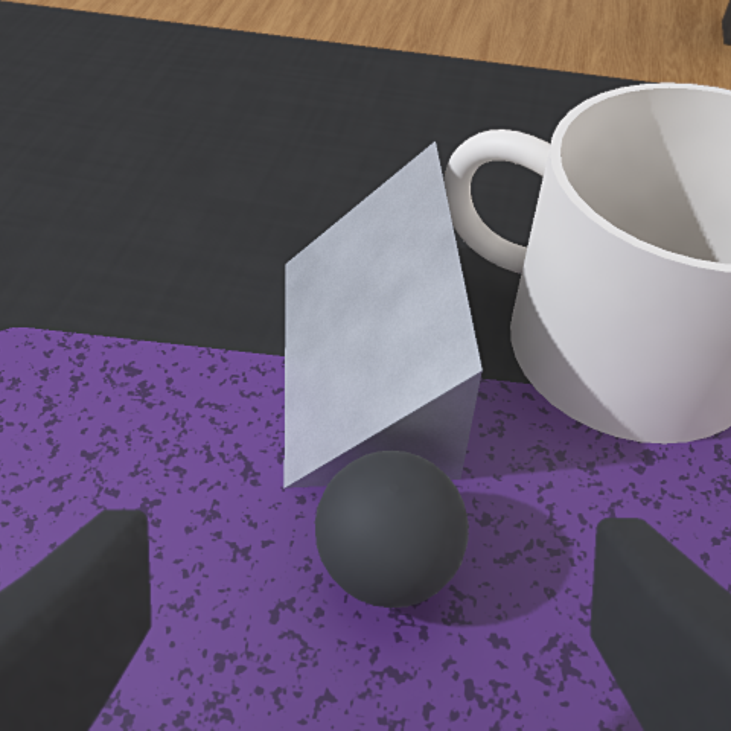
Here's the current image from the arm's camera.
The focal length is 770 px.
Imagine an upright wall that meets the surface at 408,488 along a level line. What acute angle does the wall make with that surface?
~80 degrees
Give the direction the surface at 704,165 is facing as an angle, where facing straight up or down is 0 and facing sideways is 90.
~90 degrees
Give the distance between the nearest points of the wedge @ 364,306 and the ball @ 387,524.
~0.6 cm
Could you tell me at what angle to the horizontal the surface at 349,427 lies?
~44 degrees
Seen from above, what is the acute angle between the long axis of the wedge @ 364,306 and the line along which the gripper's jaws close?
~86 degrees
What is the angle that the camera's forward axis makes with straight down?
~40 degrees
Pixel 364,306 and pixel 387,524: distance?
~8.9 cm
